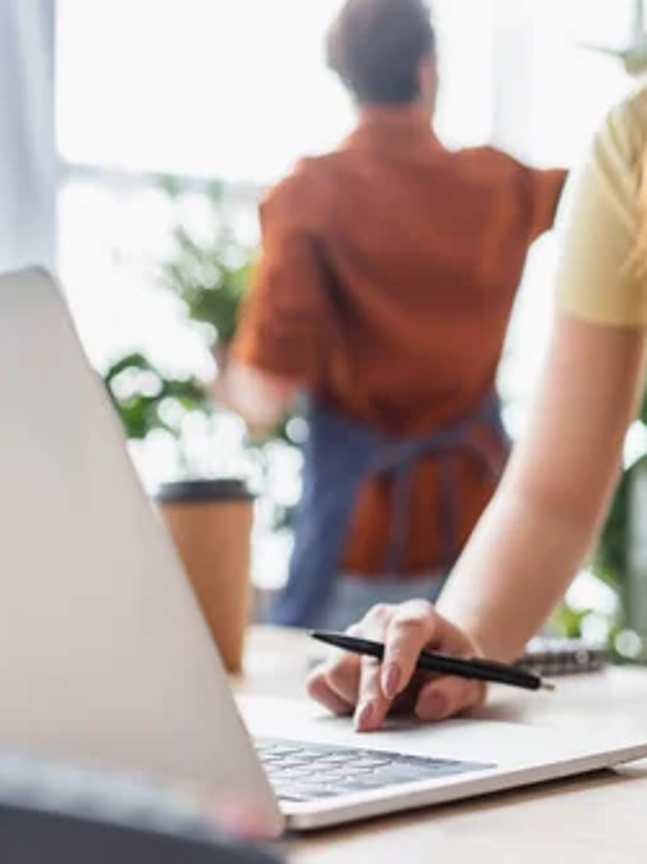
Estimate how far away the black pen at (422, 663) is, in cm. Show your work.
Opposite edges: (315, 640), (547, 682)
Actual size parallel to the image plane ≈ 14.5 cm
Size in pixels = √((547 - 315)² + (682 - 640)²) = 236 px
Focal length ≈ 1520 px
Distance = focal length × actual size / size in pixels = 1520 × 14.5 / 236 = 93.4 cm
